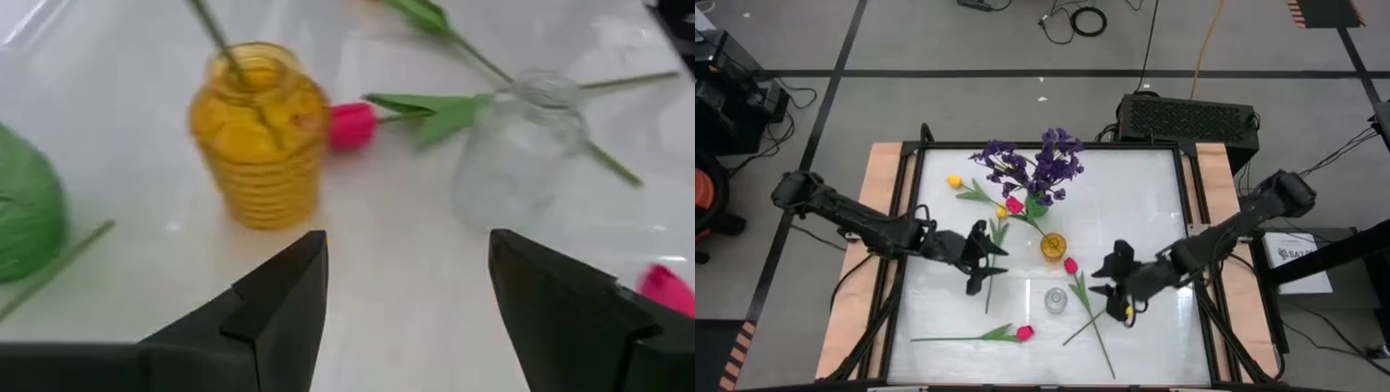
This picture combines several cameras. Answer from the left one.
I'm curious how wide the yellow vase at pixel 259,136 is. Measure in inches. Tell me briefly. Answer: The yellow vase at pixel 259,136 has a width of 2.7 in.
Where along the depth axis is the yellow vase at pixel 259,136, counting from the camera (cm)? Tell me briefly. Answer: The yellow vase at pixel 259,136 is at a depth of 21.4 cm.
